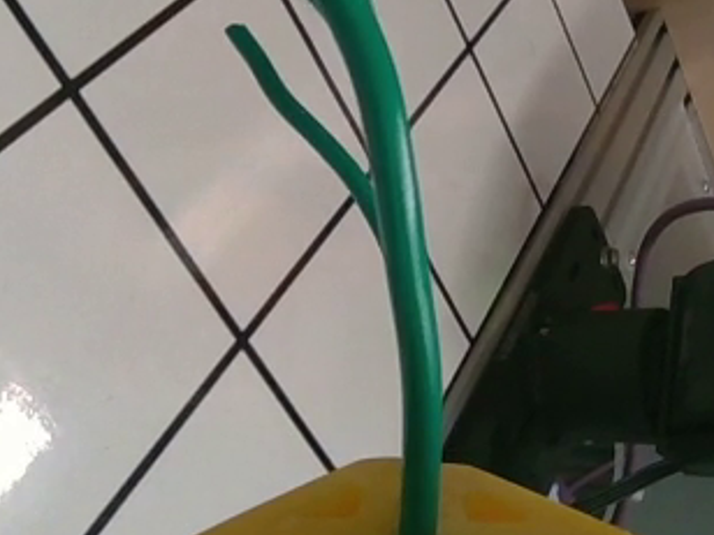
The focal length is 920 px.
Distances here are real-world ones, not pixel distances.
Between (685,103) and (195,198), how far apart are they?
18.81 inches

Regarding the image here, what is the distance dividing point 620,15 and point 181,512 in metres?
0.437

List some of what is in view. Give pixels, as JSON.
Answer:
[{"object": "green cable", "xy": [395, 218]}]

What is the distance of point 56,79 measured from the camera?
26.3 centimetres

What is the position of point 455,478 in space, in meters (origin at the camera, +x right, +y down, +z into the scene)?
(0.009, 0.020, 0.088)

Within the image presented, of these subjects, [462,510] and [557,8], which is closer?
[462,510]

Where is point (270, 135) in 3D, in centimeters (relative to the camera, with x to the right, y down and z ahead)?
(-3.1, -4.8, 32.8)

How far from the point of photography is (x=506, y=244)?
0.450 metres

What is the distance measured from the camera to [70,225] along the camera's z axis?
265 mm

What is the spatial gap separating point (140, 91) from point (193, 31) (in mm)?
32

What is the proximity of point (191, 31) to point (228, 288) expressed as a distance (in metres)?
0.086

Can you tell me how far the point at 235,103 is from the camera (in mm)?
315

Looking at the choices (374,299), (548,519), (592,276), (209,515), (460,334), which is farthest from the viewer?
(592,276)

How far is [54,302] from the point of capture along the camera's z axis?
26.0 centimetres

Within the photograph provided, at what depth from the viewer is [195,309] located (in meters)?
0.299

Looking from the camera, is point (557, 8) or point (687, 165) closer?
point (557, 8)

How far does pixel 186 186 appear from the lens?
29.8 centimetres

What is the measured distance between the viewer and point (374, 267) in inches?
14.56
